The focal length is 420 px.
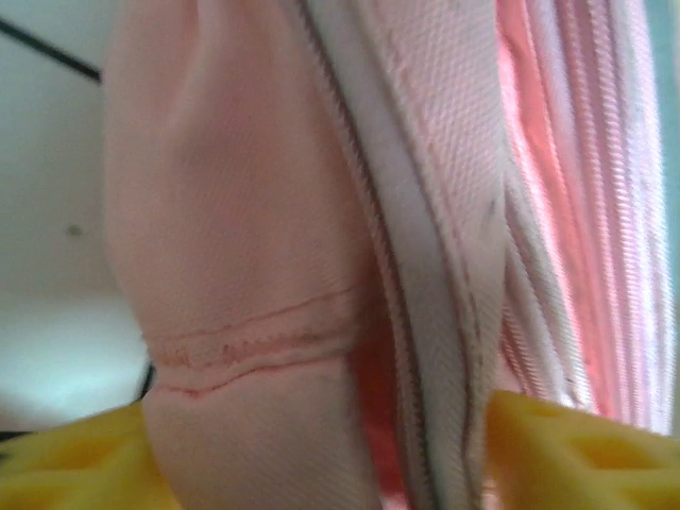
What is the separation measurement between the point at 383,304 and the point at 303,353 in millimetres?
15

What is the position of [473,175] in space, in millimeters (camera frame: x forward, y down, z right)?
(67, -13, 22)

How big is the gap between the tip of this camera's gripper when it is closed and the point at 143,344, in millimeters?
71

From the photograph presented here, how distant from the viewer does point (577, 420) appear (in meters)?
0.08

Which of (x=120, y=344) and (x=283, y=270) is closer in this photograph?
(x=283, y=270)

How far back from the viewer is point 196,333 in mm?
72

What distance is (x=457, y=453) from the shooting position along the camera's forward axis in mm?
72

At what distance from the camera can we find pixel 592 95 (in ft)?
0.40

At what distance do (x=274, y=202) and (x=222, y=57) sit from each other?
2.8cm

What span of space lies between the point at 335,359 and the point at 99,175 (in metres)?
0.10

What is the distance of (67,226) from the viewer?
115mm

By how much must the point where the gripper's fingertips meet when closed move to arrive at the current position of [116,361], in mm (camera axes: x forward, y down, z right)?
(30, -3, -67)

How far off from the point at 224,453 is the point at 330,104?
0.06m

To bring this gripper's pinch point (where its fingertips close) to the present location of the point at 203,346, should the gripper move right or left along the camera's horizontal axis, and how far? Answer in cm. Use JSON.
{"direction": "left", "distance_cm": 2.4}

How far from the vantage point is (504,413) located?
0.08m

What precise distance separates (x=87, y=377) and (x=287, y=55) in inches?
4.17

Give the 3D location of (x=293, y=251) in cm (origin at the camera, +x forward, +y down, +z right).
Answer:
(6.9, -0.1, -0.7)

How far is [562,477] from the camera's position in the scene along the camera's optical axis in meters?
0.07

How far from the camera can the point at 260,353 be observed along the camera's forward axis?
2.62 inches

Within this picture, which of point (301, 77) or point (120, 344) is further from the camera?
point (120, 344)

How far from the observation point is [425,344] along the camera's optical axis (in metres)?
0.07

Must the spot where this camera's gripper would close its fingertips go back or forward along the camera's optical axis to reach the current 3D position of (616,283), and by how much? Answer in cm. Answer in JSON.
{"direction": "forward", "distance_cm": 3.4}

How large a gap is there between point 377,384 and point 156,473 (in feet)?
0.13

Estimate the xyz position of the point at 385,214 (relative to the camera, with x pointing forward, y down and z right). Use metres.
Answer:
(0.064, -0.007, 0.007)

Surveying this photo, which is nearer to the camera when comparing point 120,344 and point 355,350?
point 355,350
